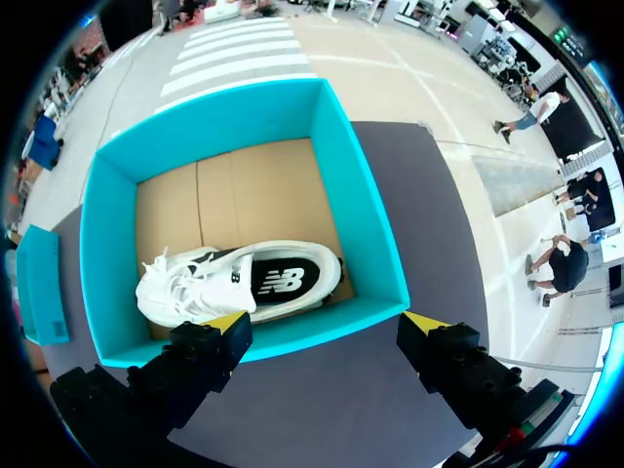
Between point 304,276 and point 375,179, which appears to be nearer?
point 304,276

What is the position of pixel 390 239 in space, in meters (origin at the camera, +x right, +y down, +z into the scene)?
(0.060, -0.001, 0.186)

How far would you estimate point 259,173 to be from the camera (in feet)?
1.022

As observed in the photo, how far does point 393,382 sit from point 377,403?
49 mm

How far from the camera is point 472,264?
372mm

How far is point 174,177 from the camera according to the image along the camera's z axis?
0.279 m

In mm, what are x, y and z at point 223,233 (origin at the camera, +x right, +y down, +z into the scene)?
(-154, -10, 285)

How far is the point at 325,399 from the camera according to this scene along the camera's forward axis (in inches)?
10.39

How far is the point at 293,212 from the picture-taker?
31.1cm

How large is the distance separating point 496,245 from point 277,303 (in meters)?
1.992

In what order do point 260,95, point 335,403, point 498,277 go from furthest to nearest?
point 498,277, point 335,403, point 260,95

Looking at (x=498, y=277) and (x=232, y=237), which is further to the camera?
(x=498, y=277)

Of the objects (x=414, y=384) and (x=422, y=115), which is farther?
(x=422, y=115)

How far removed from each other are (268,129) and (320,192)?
0.448ft

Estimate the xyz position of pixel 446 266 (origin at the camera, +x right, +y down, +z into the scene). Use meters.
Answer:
(0.236, 0.052, 0.352)

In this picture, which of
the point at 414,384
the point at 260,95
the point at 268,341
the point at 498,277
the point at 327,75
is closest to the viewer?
the point at 268,341

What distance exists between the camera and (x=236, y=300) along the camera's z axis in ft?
0.570

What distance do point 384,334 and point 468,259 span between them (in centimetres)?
25.3

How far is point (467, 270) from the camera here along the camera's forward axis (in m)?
0.365

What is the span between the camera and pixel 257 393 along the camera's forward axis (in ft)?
0.811

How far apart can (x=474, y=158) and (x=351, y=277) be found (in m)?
2.158

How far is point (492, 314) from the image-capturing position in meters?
1.248

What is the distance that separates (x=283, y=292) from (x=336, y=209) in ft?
0.463
